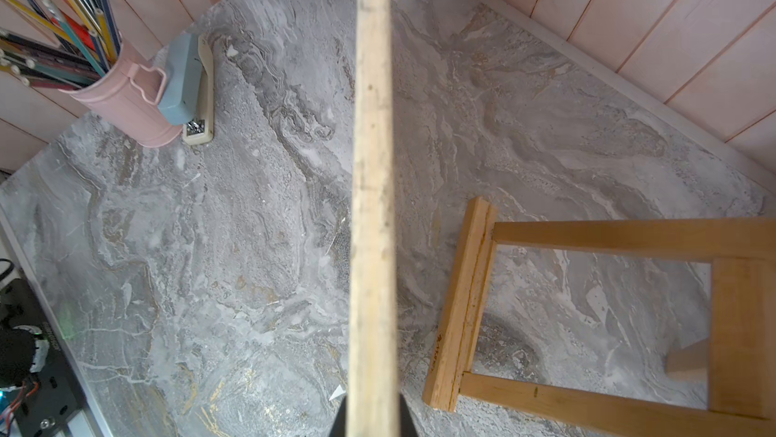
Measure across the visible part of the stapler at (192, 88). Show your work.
Actual size ≈ 7.0 cm
Opposite edges: (165, 89), (213, 88)
Size in pixels = √((213 − 165)² + (89 − 88)²) = 48 px
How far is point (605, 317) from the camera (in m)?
0.33
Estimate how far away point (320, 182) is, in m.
0.41
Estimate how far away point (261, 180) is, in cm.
42.3
